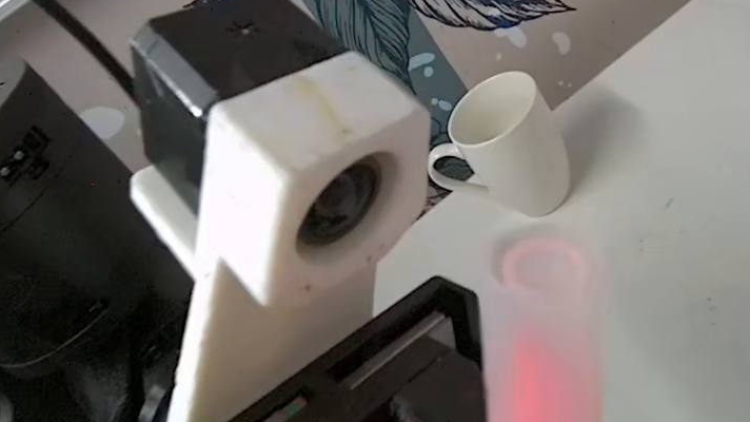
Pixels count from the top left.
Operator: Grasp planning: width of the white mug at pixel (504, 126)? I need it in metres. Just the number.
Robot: 0.103
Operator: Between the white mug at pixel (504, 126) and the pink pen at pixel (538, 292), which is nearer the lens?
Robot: pink pen
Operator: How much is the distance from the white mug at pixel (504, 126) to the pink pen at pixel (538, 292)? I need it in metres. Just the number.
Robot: 0.525
